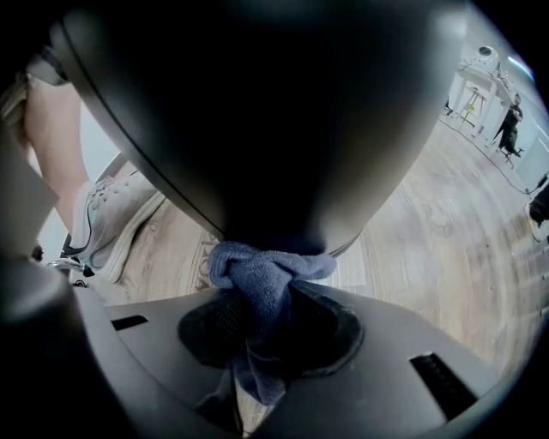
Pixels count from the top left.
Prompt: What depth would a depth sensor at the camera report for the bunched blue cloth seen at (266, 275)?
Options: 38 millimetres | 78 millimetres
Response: 78 millimetres

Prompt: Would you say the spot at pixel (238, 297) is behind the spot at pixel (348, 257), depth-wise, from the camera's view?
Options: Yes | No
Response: No

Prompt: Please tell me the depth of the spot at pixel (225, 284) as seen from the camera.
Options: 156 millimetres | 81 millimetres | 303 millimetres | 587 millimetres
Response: 81 millimetres

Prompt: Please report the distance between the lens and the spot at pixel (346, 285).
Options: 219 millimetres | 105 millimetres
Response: 105 millimetres

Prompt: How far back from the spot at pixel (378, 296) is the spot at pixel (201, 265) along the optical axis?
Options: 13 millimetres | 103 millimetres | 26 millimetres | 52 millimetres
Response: 52 millimetres

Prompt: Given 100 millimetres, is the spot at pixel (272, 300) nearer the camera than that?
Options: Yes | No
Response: Yes

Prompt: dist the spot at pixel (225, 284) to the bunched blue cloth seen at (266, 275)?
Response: 30 millimetres

